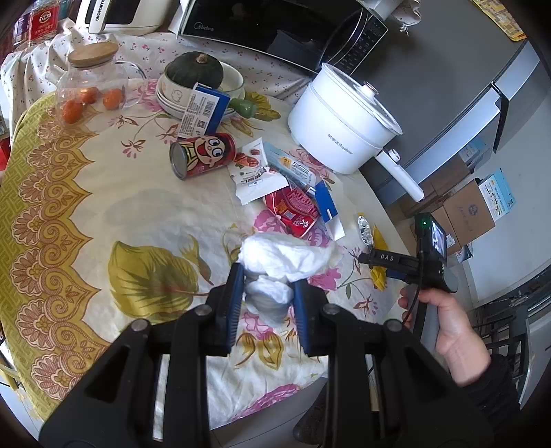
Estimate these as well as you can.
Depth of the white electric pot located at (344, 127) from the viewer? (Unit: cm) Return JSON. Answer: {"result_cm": 35.5}
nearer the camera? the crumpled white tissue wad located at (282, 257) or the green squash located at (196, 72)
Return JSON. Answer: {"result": "crumpled white tissue wad"}
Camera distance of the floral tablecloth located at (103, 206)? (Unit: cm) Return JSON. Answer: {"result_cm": 19.9}
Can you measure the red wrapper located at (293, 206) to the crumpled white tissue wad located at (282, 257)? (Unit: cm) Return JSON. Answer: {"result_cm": 19.3}
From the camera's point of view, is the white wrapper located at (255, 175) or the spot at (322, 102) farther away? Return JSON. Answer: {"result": "spot at (322, 102)"}
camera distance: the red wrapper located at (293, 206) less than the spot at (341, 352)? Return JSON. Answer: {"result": false}
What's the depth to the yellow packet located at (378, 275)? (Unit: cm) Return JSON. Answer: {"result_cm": 35.9}
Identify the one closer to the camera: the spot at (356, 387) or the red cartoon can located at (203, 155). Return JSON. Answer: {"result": "spot at (356, 387)"}
